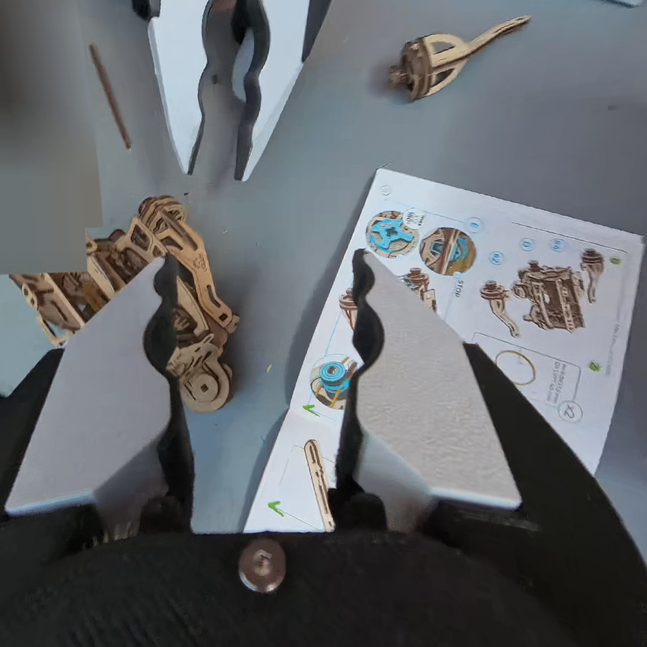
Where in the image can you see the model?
(191, 307)

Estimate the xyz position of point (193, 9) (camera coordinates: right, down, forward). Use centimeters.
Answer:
(-5.5, -13.4, 15.1)

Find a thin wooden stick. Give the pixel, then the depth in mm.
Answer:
(109, 96), 261 mm

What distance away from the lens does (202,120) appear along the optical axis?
170 millimetres

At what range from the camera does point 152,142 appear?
258mm

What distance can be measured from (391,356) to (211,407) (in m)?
0.14

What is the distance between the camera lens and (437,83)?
23.7 centimetres

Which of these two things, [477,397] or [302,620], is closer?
[302,620]

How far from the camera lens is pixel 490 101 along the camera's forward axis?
9.56 inches

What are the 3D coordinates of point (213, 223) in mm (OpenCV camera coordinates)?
(-73, -66, 248)

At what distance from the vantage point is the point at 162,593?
0.159ft

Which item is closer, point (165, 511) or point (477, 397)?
point (165, 511)

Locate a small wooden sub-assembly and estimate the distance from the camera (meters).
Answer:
(441,63), 0.225 meters

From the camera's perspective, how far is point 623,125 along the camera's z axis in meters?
0.24

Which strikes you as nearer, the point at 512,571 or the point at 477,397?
the point at 512,571

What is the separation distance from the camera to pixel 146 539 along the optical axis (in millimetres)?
53

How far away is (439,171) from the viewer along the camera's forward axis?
0.24 metres

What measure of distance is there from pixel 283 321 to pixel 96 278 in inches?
4.27

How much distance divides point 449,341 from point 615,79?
0.24 meters

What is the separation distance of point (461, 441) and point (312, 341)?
148 mm
